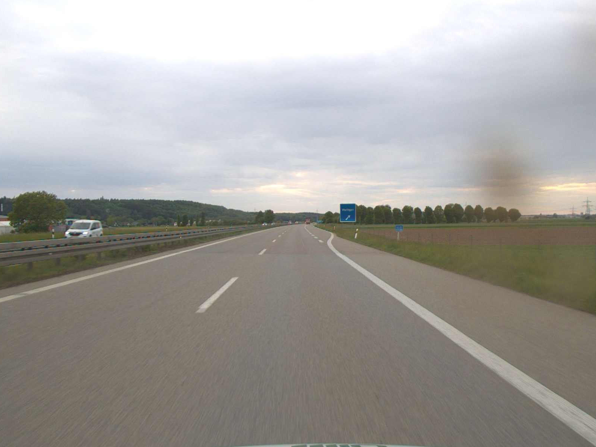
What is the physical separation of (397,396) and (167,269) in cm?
1470

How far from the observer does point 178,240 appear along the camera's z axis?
40468mm

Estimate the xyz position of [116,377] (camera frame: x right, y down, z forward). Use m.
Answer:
(-1.78, 1.44, 5.97)

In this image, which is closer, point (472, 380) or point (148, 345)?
point (472, 380)

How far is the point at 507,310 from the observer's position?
34.8 ft

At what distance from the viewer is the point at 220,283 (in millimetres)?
15123

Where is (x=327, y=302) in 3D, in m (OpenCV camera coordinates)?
(0.55, 1.44, 11.56)

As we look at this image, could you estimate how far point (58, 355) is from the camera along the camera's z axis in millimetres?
6873

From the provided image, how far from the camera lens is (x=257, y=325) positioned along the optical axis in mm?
9073

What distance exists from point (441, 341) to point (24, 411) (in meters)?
5.01

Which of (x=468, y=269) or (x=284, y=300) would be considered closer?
(x=284, y=300)

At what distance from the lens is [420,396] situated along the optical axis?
533cm

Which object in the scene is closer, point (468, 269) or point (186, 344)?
point (186, 344)

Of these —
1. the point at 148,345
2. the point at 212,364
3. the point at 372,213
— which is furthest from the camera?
the point at 372,213

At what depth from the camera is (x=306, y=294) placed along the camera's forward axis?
12.7 meters

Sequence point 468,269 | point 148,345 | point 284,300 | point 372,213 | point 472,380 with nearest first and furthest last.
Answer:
1. point 472,380
2. point 148,345
3. point 284,300
4. point 468,269
5. point 372,213

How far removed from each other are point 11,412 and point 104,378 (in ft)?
3.68

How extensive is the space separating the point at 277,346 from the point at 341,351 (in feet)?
2.70

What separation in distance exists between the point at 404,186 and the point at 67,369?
115 feet

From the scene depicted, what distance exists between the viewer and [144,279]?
15842mm

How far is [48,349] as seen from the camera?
23.5ft

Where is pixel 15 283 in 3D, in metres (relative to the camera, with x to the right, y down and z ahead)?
(-6.55, 1.33, 14.15)

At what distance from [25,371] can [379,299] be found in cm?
739
